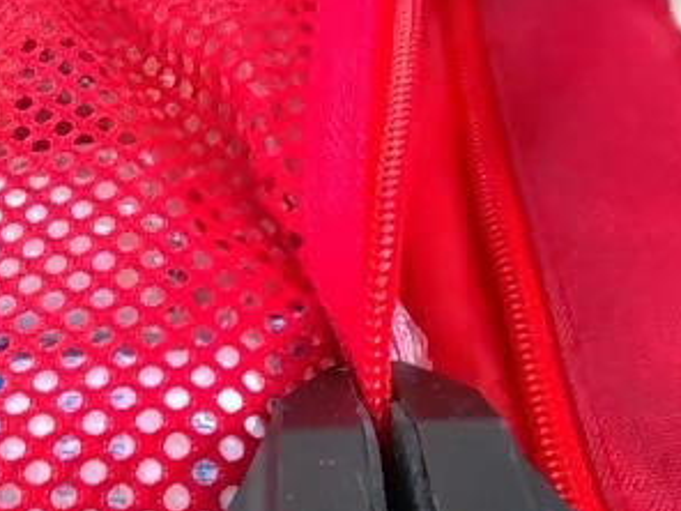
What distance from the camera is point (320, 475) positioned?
0.228 feet

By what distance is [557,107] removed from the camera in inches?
5.27

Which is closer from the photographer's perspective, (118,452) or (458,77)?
(118,452)

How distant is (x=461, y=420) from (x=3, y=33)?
9.8 cm

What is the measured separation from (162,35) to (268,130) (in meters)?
0.03

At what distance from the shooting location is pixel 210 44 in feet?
0.41

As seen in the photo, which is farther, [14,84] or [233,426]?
[14,84]

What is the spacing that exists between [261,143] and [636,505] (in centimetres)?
6.1

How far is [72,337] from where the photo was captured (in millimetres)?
104

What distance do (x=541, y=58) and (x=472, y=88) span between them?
1.5cm

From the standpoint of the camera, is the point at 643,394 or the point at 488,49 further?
the point at 488,49

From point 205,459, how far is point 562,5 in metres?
0.09

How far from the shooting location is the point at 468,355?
10.7cm

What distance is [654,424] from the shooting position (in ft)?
0.34

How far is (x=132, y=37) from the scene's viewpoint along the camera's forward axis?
5.18 inches

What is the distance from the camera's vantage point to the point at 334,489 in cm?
6.8

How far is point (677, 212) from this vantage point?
12.5 centimetres

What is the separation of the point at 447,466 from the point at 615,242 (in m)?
0.06

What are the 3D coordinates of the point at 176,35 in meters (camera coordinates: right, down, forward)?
(-0.023, -0.030, 0.126)

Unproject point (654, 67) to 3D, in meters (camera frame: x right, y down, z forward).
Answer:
(0.048, -0.028, 0.142)

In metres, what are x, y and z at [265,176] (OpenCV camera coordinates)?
(-0.009, -0.010, 0.112)
